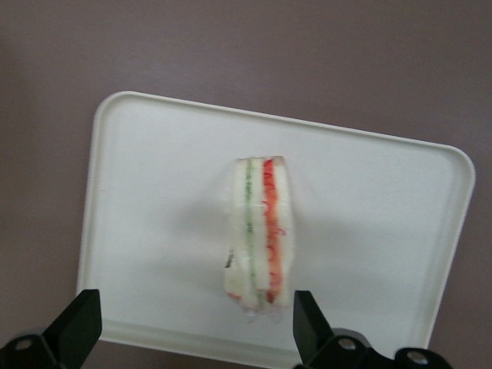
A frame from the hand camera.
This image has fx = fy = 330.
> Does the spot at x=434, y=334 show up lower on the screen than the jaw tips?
yes
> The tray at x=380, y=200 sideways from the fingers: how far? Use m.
right: 0.17 m
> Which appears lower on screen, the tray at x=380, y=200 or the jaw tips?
the jaw tips
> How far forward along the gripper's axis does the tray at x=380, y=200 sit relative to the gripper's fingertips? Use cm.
around 17 cm
